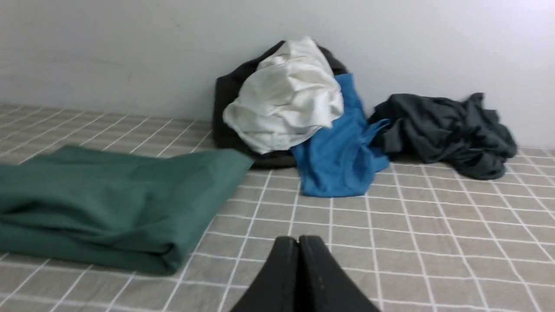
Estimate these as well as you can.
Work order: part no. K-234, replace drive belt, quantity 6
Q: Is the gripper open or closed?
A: The gripper looks closed.
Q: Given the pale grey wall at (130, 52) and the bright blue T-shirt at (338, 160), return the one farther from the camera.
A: The farther one is the pale grey wall.
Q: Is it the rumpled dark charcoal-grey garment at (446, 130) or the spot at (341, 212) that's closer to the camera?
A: The spot at (341, 212) is closest.
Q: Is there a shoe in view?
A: No, no shoe.
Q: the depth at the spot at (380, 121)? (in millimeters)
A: Around 680 mm.
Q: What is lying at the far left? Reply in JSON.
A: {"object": "dark green cloth"}
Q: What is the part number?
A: The part number is K-234.
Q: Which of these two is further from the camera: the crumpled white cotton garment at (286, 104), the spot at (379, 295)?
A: Probably the crumpled white cotton garment at (286, 104).
